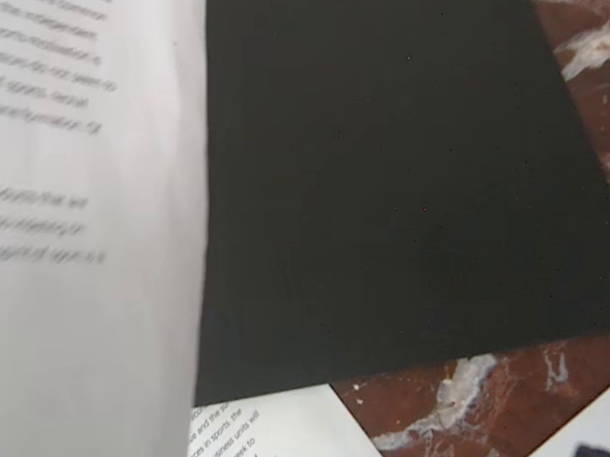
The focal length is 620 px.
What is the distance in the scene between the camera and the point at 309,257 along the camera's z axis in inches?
11.92

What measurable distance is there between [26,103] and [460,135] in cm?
21.4

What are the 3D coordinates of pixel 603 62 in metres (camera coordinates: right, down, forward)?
(0.136, -0.073, 0.292)

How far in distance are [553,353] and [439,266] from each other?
2.07 inches

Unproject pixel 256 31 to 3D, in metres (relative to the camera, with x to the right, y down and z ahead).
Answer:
(-0.030, -0.109, 0.355)

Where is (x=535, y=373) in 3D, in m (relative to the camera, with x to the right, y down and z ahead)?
(0.088, 0.050, 0.263)

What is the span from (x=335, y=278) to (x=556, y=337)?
9.2cm

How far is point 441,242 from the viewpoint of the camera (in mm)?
287

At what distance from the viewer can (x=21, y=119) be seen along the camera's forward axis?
0.436ft

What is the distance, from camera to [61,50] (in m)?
0.14

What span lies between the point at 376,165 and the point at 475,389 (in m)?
0.10

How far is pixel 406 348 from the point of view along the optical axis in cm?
27.8

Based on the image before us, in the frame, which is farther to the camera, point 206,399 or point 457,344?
point 206,399

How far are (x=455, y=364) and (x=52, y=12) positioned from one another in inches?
8.04

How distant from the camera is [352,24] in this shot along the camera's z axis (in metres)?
0.34

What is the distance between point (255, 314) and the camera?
30.2cm

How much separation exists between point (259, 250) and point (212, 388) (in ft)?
0.21

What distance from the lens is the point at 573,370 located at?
26.0 cm

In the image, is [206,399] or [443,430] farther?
[206,399]

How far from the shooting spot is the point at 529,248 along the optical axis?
27.6 cm
